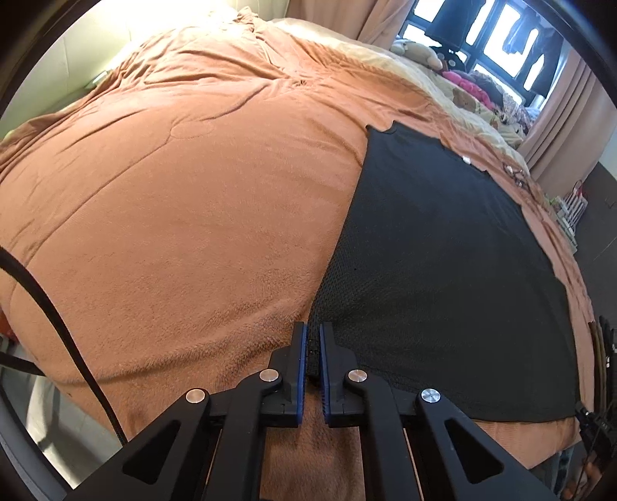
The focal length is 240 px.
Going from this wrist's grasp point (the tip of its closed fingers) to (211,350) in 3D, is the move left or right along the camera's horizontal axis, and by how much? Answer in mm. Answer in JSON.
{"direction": "left", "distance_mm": 49}

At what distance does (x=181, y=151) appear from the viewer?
0.190 meters

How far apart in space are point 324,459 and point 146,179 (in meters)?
0.239

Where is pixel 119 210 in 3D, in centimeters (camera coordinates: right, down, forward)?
(-14.8, -4.4, 13.6)

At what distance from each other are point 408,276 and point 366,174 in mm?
127

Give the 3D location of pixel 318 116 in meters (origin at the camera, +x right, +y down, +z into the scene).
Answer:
(0.014, -0.238, 0.320)

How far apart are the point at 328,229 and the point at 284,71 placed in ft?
1.965

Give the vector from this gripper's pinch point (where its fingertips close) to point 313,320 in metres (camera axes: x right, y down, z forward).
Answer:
(0.003, -0.005, -0.004)

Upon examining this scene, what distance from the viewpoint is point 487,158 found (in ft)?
1.847

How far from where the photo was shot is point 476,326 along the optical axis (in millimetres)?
149

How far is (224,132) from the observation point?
0.227 m

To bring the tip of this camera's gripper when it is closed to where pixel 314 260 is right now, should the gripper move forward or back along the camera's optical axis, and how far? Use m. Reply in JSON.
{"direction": "forward", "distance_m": 0.026}

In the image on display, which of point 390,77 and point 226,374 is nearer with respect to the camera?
point 226,374

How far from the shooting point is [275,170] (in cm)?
20.2

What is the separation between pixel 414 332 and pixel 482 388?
7.7cm

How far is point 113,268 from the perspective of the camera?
11.2 cm

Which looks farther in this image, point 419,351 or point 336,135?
point 336,135

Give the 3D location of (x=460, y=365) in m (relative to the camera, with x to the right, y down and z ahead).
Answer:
(0.106, 0.070, 0.130)

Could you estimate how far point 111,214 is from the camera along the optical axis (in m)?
0.131

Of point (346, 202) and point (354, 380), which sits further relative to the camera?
point (346, 202)

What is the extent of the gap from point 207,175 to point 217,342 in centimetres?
14.1

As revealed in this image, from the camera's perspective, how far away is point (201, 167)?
18.2 centimetres

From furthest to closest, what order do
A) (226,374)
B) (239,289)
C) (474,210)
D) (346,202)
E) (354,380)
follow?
(474,210), (346,202), (239,289), (226,374), (354,380)

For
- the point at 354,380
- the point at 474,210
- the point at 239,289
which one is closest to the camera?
the point at 354,380

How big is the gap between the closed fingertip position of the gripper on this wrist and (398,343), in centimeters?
5.6

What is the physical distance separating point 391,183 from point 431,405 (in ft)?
0.733

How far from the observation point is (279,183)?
19.2cm
